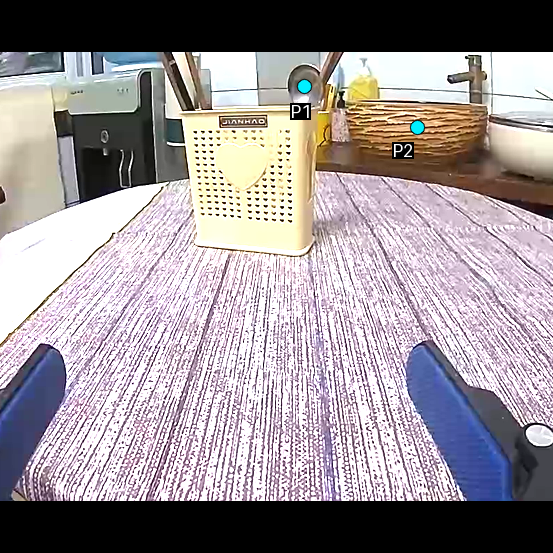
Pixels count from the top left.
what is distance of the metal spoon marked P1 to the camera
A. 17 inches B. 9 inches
A
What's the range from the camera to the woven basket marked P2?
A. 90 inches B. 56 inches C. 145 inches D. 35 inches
D
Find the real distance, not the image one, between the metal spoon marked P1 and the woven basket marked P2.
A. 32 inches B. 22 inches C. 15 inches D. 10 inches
B
